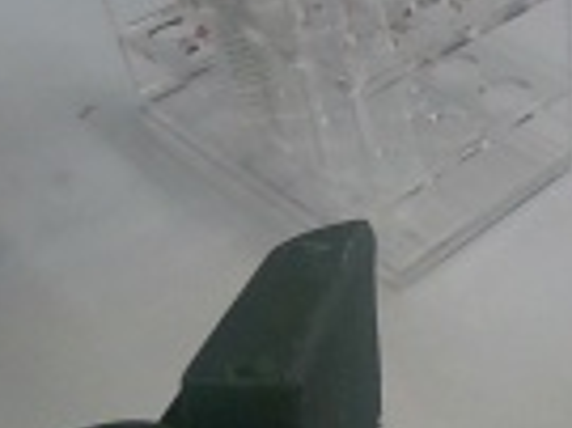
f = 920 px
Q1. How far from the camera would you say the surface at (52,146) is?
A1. Looks like 0.378m.

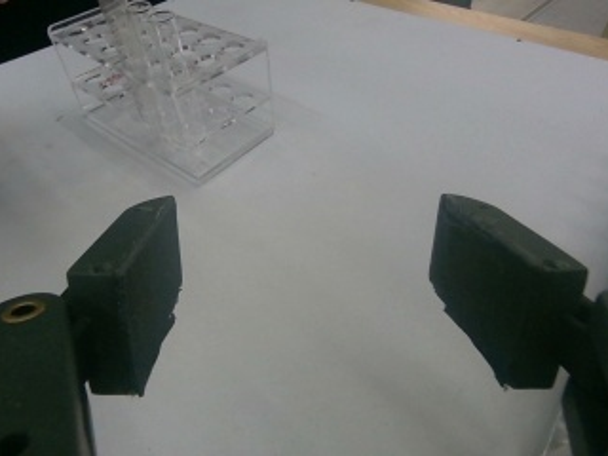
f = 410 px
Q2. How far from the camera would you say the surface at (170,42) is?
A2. Looks like 0.278m.

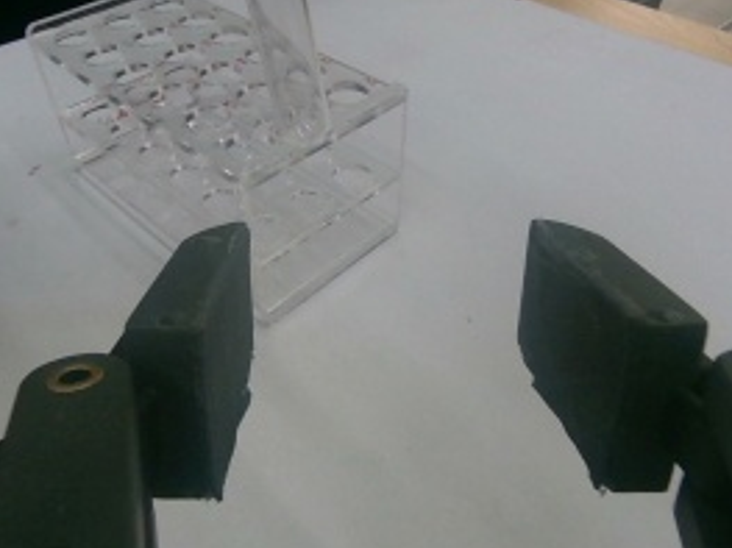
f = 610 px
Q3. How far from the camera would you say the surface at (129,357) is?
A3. Looks like 0.073m.

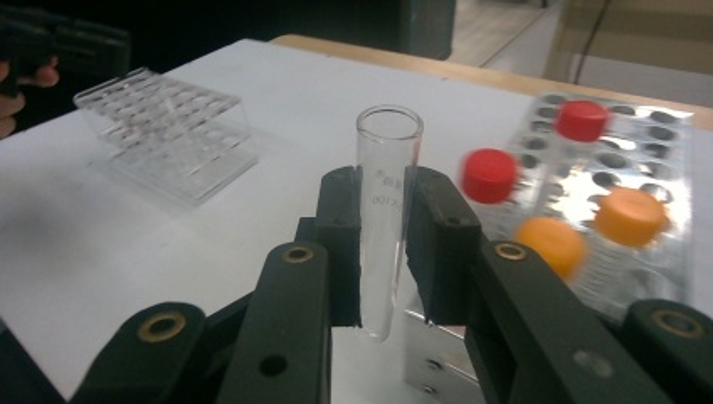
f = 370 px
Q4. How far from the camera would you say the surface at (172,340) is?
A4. Looks like 0.053m.

